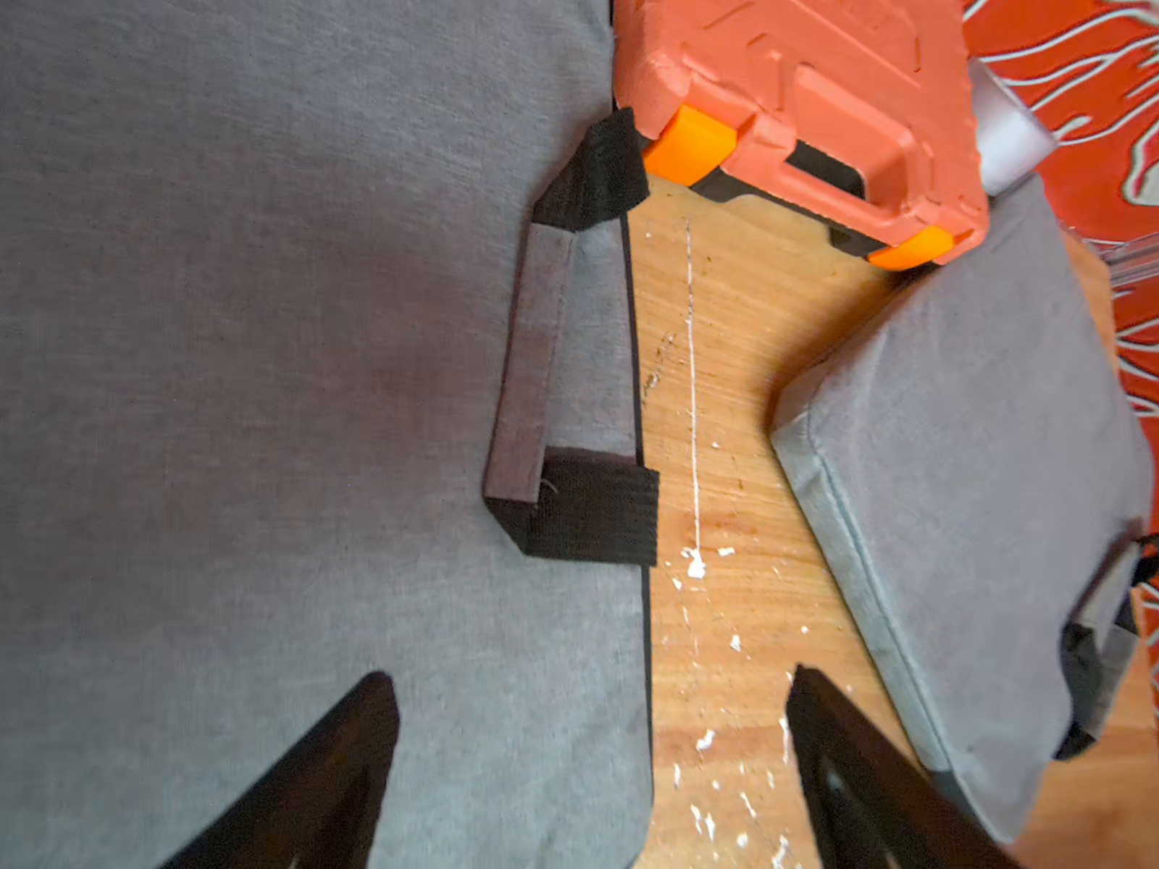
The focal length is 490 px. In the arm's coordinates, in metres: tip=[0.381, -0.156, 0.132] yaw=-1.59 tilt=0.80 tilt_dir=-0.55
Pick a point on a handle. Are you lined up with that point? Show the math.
Handle: at (531, 360)
Going straight down, the gripper lands at: (477, 629)
Error right in the image ≈ 0.014 m
Error up in the image ≈ 0.088 m
Image right, in the arm's axes = (cos(yaw), sin(yaw)) = (cos(-1.59), sin(-1.59)) = (-0.019, -1.000)
Image up, in the arm's axes = (-sin(yaw), cos(yaw)) = (1.000, -0.019)
Move = error right × image right + error up × image up = 0.014 × (-0.019, -1.000) + 0.088 × (1.000, -0.019) = (0.088, -0.016) m
Goal = tip + move = (0.381, -0.156) + (0.088, -0.016) = (0.469, -0.172) m
Distance to move = √(0.088² + (-0.016)²) = 0.089 m
Lined up (within 0.02 m)? 0.089 ≥ 0.02, so no
